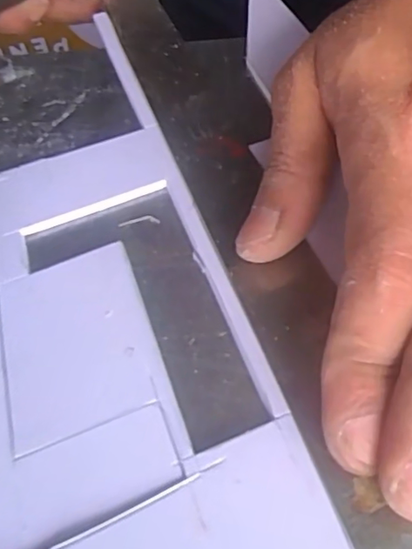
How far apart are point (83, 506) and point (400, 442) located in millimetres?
70

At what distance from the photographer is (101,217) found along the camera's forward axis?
182 millimetres

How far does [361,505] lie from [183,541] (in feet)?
0.13

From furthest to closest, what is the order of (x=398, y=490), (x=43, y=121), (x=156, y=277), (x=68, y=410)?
(x=43, y=121) → (x=156, y=277) → (x=68, y=410) → (x=398, y=490)

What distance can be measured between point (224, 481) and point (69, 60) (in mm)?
175

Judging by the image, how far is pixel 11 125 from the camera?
0.21 m

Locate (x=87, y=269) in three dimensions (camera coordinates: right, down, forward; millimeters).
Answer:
(-35, -3, 170)

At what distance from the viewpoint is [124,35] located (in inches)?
8.94

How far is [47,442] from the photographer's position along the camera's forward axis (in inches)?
5.72

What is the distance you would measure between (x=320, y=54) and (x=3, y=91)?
0.13 metres

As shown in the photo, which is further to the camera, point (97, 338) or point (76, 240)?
point (76, 240)

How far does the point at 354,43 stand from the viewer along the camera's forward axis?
0.483 feet

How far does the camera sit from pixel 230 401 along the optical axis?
14.8 cm

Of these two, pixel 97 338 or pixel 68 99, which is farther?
pixel 68 99

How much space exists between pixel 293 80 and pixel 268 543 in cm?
12.0

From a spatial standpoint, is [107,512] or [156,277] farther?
[156,277]

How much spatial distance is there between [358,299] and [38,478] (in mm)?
83

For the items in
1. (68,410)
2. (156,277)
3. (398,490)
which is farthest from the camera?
(156,277)

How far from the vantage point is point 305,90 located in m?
0.16

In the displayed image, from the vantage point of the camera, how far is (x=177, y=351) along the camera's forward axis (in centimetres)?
15.7

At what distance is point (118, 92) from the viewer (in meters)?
0.21

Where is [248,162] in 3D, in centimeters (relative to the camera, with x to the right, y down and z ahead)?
(1.5, -3.9, 18.5)

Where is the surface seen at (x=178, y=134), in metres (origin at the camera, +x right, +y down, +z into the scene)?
(-0.010, -0.051, 0.193)
